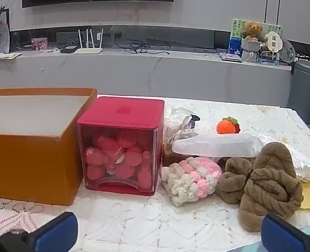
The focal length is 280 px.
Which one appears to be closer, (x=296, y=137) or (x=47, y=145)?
(x=47, y=145)

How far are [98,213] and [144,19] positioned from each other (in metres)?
1.850

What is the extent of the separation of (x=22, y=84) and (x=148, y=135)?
1973 millimetres

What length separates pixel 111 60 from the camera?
191.3 cm

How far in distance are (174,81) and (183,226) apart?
5.298 feet

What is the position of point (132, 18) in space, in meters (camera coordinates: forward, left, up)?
(2.007, 0.173, 0.797)

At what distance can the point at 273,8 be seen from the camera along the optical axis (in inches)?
72.67

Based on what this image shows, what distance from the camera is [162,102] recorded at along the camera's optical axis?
472 mm

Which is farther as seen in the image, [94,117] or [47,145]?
[94,117]

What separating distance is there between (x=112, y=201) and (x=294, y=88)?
1.661 meters

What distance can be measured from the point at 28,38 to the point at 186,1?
1.303 m

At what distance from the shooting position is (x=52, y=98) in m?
0.544

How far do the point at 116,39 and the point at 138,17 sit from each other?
0.777 ft

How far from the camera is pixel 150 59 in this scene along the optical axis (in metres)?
1.884

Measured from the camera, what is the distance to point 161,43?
210.2 centimetres

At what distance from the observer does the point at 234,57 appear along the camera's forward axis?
6.248 ft

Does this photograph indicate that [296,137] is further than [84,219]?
Yes

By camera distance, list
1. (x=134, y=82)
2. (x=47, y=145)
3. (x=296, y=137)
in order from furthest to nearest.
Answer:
(x=134, y=82)
(x=296, y=137)
(x=47, y=145)

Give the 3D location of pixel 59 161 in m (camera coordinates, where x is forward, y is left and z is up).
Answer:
(0.369, 0.129, -0.046)

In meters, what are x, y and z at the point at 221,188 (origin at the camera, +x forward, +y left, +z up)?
(0.412, -0.099, -0.093)

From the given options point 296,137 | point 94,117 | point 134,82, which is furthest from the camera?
point 134,82

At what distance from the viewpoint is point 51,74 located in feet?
6.540

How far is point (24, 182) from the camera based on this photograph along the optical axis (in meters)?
0.389
